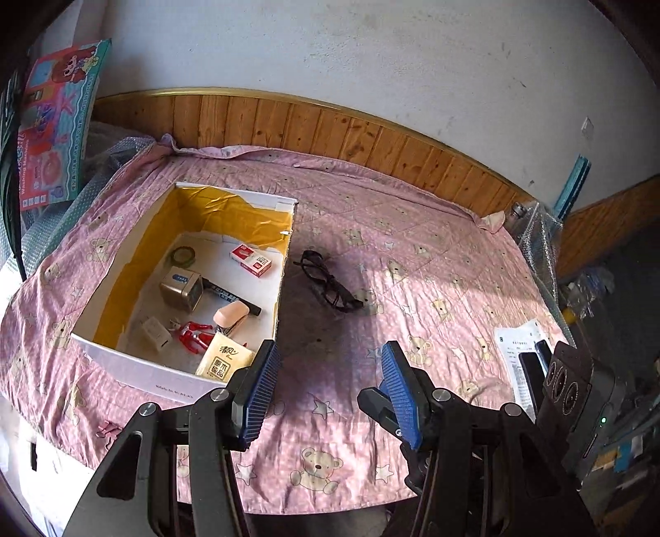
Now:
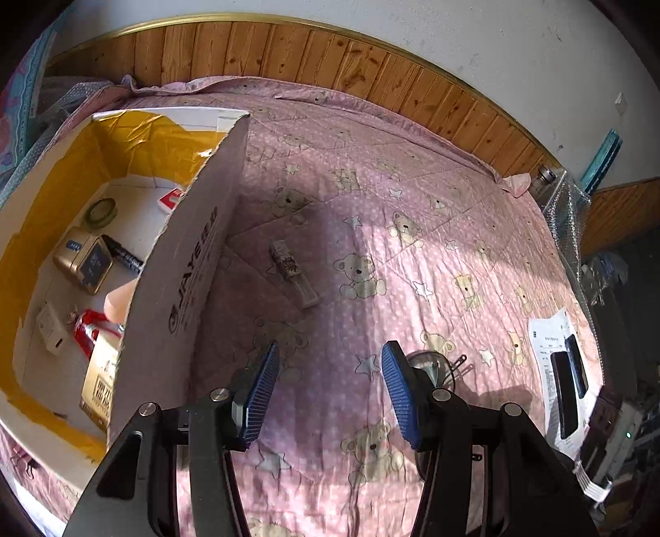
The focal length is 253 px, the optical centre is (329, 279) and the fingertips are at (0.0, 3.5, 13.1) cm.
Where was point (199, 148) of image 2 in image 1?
[261, 219]
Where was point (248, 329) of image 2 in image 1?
[303, 333]
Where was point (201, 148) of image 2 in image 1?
[263, 220]
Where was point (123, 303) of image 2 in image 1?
[231, 316]
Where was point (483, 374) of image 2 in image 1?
[455, 363]
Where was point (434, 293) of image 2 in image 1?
[416, 312]
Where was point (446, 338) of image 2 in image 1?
[425, 340]
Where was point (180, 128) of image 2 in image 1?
[249, 205]
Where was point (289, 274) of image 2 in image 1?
[324, 302]
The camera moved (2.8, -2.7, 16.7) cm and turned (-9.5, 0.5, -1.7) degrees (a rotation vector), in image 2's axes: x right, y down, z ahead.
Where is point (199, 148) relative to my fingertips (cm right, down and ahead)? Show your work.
In image 1: (261, 219)
Lens distortion: too large to triangulate
Depth ≈ 22.7 cm
Right of the camera ≈ -14.5 cm
Down from the camera ≈ -14.5 cm
Offset = (right, down, depth) - fingertips = (-14.5, -14.5, 22.7) - (0.0, 3.5, 13.1) = (-14.5, -18.0, 9.6) cm
Would the fingertips close on that exact spot? no
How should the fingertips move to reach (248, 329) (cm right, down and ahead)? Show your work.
In image 1: (303, 333)
Lens distortion: too large to triangulate
Depth ≈ 21.1 cm
Right of the camera ≈ -7.1 cm
Down from the camera ≈ 4.3 cm
Offset = (right, down, depth) - fingertips = (-7.1, 4.3, 21.1) - (0.0, 3.5, 13.1) = (-7.1, 0.8, 8.0) cm
Would the fingertips close on that exact spot? no
